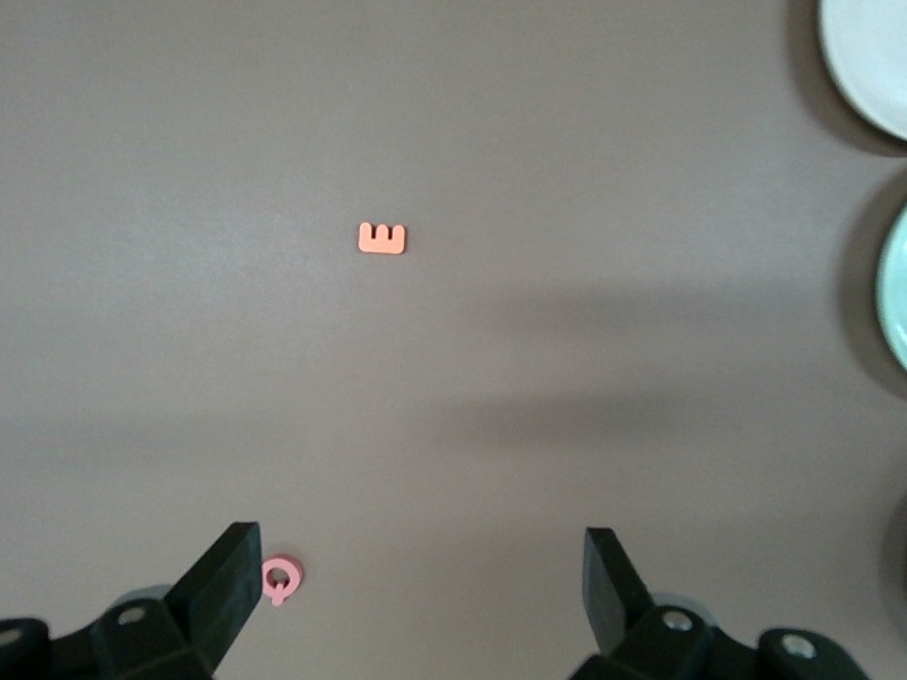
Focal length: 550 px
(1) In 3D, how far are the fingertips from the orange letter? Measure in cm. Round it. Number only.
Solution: 27
